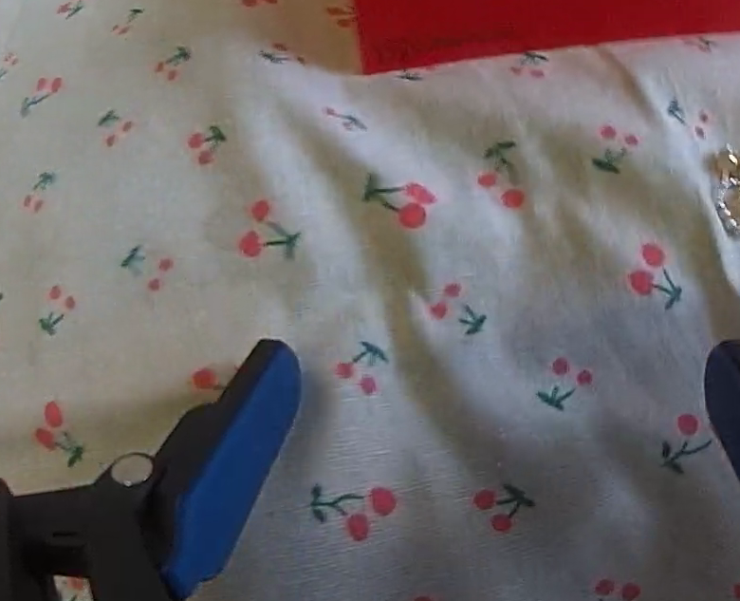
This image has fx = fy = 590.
| deeper of point (388,48) and point (141,467) | point (388,48) |
| distance point (482,460) to point (237,438) (centimetres) | 5 |
| far object point (237,438) vs point (278,40) | point (278,40) |
